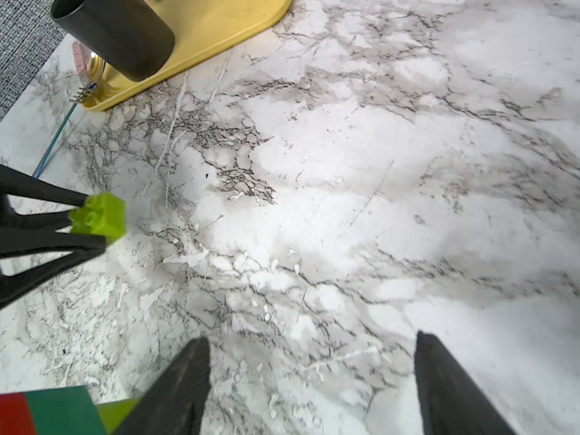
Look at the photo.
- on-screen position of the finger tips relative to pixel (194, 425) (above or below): above
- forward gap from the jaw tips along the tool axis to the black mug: 31 cm
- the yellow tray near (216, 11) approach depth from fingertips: 38 cm
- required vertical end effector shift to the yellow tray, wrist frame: up: 7 cm
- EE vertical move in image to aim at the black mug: up
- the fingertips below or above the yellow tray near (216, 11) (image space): below
